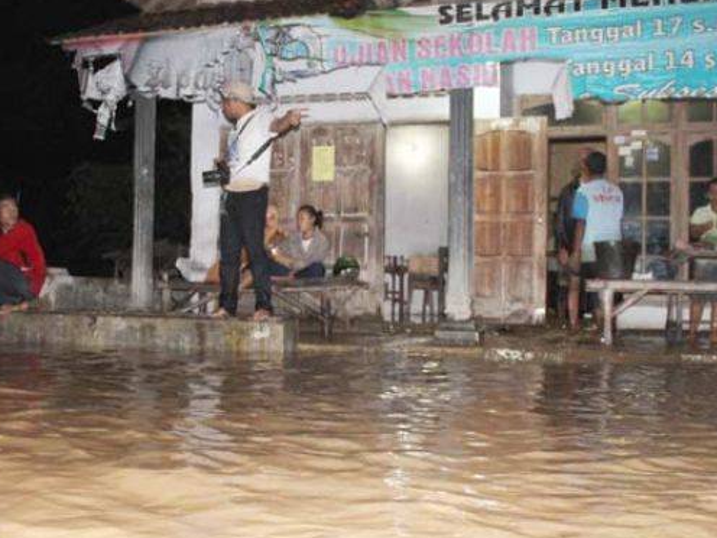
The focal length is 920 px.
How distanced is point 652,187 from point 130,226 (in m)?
13.9

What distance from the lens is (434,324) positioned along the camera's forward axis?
11061 millimetres

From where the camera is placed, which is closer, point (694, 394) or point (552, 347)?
point (694, 394)

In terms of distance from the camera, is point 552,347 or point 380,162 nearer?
point 552,347

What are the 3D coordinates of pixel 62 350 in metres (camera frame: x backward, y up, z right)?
(-8.03, -0.72, -2.62)

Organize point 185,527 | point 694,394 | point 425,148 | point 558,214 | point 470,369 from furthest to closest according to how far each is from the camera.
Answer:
1. point 425,148
2. point 558,214
3. point 470,369
4. point 694,394
5. point 185,527

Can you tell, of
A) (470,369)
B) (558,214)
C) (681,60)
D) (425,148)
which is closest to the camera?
(470,369)

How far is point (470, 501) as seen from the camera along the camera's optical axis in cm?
305

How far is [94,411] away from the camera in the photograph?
15.3 feet

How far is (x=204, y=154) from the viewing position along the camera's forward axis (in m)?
12.5

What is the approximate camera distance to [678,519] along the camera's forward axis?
288cm

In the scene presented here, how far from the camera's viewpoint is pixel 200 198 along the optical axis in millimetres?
12393

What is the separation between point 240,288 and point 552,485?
688 centimetres

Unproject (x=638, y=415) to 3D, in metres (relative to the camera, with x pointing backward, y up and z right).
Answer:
(-4.97, -0.78, 1.49)

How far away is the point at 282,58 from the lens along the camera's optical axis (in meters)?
9.75

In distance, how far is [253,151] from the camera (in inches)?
316

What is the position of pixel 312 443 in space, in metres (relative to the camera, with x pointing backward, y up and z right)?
(-3.97, -0.75, -0.20)

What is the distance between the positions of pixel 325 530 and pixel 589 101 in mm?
9735

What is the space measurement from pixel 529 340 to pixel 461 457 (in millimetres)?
5036

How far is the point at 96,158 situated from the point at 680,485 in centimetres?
2891

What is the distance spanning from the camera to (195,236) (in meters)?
12.3

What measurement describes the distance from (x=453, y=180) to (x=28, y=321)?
14.4 ft

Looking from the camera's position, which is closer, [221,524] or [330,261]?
[221,524]
